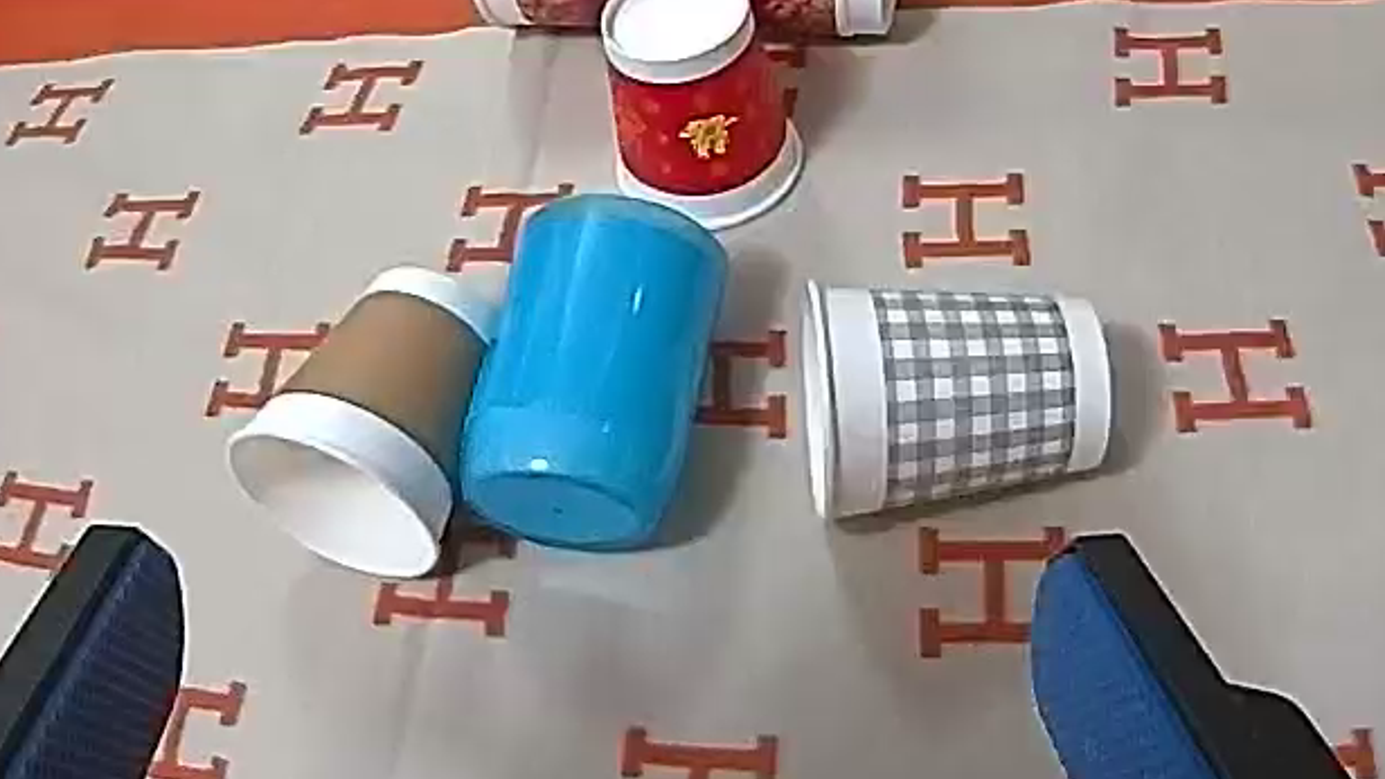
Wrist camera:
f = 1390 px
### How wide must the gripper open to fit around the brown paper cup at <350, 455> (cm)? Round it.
About 6 cm.

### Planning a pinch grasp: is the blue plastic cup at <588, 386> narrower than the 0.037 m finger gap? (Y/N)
N.

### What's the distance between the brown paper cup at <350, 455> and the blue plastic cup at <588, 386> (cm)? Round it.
About 8 cm.

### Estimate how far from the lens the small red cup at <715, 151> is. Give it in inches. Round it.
About 21 in.

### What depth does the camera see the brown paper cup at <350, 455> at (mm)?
About 440 mm.

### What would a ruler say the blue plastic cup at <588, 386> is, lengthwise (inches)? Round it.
About 5 in.

